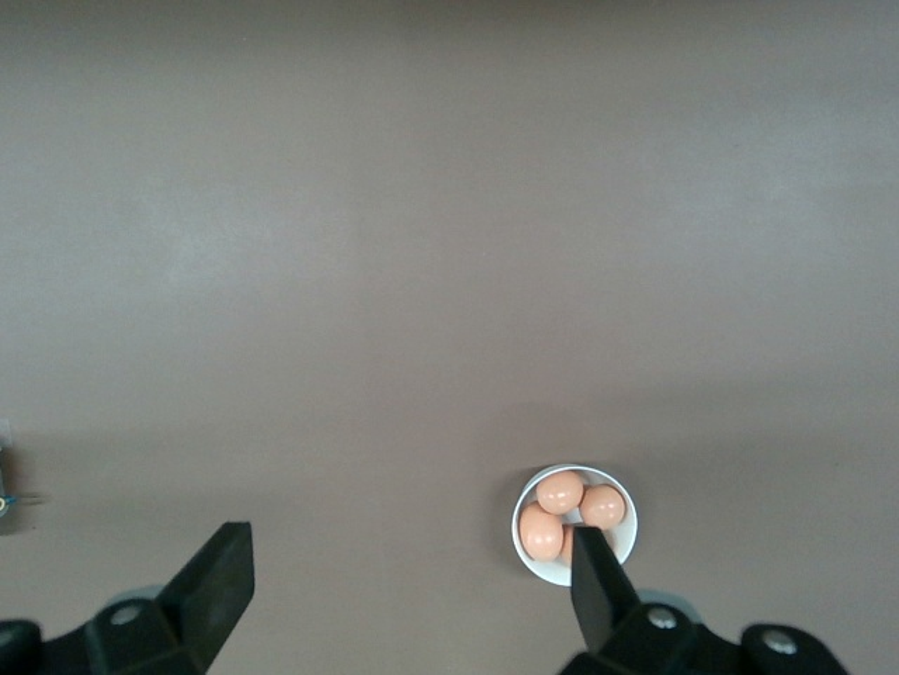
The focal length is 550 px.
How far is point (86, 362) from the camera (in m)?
0.552
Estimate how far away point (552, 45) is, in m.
0.519
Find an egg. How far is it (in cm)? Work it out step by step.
Location: (559, 491)
Opposite edges: (539, 499), (583, 485)
Apparent span = sqrt((583 - 539)^2 + (499 - 485)^2) = 46 px
Physical span: about 4.4 cm
Distance = focal length * physical span / apparent span = 550 * 4.4 / 46 = 52.6 cm
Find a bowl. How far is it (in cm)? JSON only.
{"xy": [622, 535], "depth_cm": 51.7}
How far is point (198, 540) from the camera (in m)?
0.566
